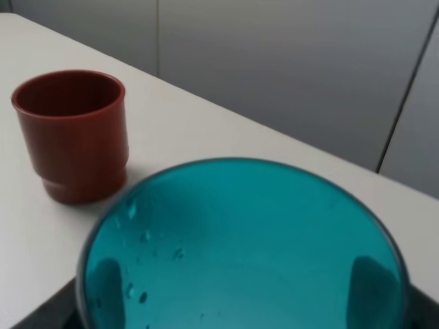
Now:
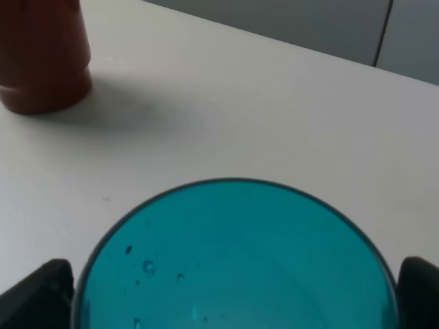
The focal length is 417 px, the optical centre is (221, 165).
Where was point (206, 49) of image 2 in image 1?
[227, 143]
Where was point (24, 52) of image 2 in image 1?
[74, 158]
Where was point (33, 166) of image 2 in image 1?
[72, 261]
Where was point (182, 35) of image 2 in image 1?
[207, 126]
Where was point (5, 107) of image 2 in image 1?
[49, 195]
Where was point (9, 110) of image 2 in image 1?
[52, 198]
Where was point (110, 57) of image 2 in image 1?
[142, 147]
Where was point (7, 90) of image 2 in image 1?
[53, 184]
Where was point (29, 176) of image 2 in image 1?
[69, 271]
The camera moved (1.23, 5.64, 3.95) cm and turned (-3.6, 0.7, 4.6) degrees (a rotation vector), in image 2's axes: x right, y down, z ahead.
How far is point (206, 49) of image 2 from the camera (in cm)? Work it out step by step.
Match in image 1: (227, 143)
Lens distortion: small
Corrected for the turn = (227, 143) rotated by (3.6, -0.7, -4.6) degrees = (219, 116)
Shift in y = 116 − 49 = 67 px
Pixels from centre = 116 − 165 = -49 px
Depth = (focal length × move down − pixels from centre × move ahead) / shift = (417 × 5.64 − (-49) × 3.95) / 67 = (2351.88 − (-193.55)) / 67 = 2545.43 / 67 = 38.0 cm
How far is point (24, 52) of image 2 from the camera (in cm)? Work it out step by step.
Match in image 1: (74, 158)
Lens distortion: small
Corrected for the turn = (74, 158) rotated by (3.6, -0.7, -4.6) degrees = (67, 144)
Shift in y = 144 − 52 = 92 px
Pixels from centre = 144 − 165 = -21 px
Depth = (focal length × move down − pixels from centre × move ahead) / shift = (417 × 5.64 − (-21) × 3.95) / 92 = (2351.88 − (-82.95)) / 92 = 2434.83 / 92 = 26.5 cm
